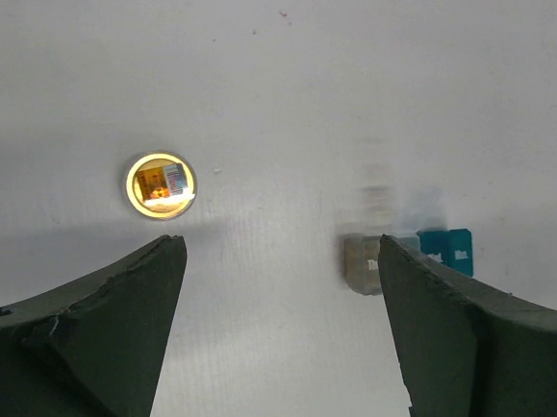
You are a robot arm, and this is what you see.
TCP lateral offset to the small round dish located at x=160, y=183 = left 0.065 m
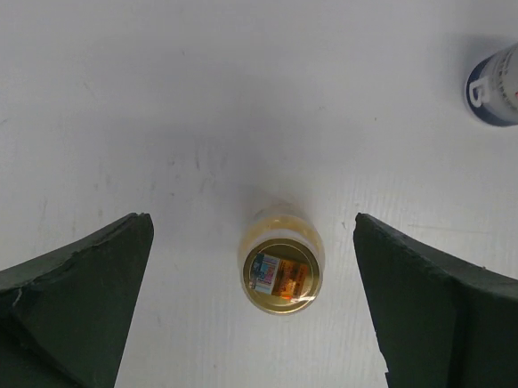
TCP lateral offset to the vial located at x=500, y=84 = right 0.146 m
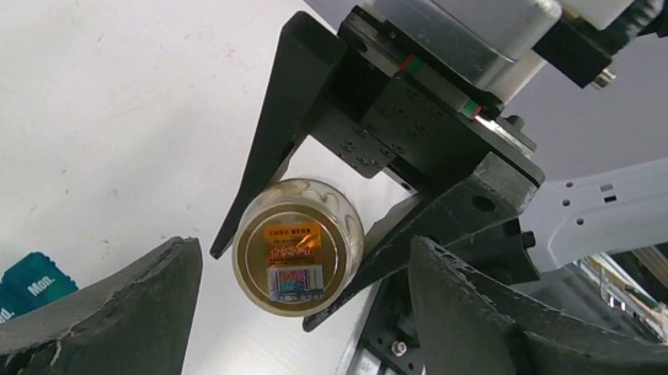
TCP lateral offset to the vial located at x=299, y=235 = left 0.001 m
